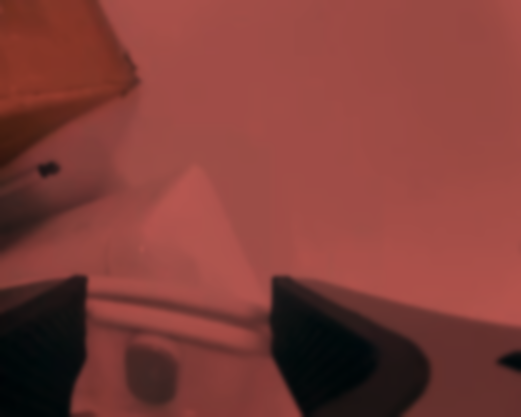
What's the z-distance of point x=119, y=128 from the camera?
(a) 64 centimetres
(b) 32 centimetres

(b) 32 centimetres

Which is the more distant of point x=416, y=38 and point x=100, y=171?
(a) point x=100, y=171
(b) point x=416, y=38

(a) point x=100, y=171

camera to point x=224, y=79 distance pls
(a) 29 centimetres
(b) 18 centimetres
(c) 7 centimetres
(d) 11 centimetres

(a) 29 centimetres

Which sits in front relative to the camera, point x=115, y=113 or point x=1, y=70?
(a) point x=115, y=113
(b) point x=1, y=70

(b) point x=1, y=70

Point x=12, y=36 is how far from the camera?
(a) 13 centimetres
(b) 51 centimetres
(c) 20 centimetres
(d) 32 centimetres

(a) 13 centimetres

